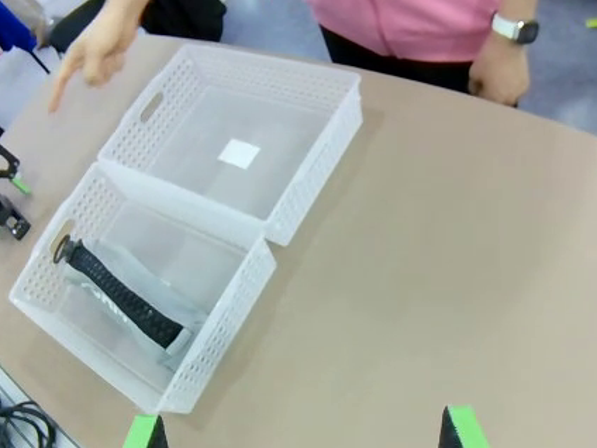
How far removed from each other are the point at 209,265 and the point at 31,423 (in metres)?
0.448

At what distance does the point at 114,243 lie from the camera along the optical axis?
662 millimetres

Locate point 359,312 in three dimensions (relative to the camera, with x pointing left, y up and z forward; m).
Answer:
(-0.063, -0.089, 0.513)

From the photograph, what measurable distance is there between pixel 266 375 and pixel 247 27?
2151 mm

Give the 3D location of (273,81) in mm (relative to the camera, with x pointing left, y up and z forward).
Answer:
(32, 190, 661)

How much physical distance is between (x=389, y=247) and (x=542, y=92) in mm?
1466

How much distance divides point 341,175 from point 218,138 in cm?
19.1

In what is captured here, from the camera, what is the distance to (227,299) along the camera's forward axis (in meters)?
0.488

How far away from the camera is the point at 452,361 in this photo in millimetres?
461

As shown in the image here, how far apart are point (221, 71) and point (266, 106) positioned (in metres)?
0.087

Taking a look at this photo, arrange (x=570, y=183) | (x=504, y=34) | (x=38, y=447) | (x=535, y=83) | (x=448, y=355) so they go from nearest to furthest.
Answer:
(x=448, y=355) → (x=570, y=183) → (x=504, y=34) → (x=38, y=447) → (x=535, y=83)

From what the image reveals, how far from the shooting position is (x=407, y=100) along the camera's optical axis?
629mm

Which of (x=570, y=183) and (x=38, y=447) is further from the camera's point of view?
(x=38, y=447)

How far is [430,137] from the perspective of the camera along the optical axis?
0.592 m

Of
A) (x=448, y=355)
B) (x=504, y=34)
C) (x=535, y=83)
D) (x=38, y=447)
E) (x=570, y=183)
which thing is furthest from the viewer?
(x=535, y=83)

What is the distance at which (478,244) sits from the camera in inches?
20.11

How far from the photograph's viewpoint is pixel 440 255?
51.8cm

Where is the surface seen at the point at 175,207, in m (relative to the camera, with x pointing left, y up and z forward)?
(0.150, 0.021, 0.615)

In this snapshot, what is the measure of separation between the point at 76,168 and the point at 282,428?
534mm

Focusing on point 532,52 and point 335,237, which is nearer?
point 335,237

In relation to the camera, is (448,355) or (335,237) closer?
(448,355)

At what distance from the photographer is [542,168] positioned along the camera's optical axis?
529mm

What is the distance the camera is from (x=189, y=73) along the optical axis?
0.721 m
